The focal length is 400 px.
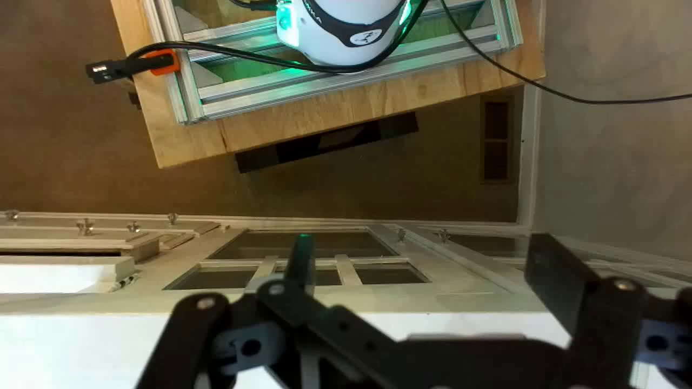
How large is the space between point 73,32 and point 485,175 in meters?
1.49

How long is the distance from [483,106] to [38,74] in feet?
5.00

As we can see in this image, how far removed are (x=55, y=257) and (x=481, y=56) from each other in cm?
69.8

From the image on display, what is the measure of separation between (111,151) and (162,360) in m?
1.50

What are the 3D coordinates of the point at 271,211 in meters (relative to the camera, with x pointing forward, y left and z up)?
(1.397, 0.273, -0.051)

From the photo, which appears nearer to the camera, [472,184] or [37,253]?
[37,253]

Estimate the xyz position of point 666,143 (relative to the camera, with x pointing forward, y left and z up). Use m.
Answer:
(0.926, -0.741, 0.125)

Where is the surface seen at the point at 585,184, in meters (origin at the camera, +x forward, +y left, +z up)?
(1.183, -0.705, 0.038)

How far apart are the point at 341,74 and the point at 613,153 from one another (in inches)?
35.02

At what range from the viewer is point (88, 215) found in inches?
52.77

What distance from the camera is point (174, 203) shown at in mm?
1374

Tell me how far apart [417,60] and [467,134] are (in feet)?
3.11

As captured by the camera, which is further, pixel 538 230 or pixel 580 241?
pixel 538 230

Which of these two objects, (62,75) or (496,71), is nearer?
(496,71)

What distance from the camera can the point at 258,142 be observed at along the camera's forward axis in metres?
0.58

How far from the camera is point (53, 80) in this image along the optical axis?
1.32 m

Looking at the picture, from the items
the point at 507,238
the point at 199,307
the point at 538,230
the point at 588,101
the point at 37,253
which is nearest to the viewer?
the point at 199,307

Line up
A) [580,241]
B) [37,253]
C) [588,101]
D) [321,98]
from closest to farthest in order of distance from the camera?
[321,98] → [37,253] → [588,101] → [580,241]

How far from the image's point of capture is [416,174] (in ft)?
4.73

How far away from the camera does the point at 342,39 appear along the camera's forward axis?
451 mm

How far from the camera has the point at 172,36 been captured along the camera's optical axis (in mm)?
529

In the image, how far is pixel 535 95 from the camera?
141.1 centimetres

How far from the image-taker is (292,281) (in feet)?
0.41
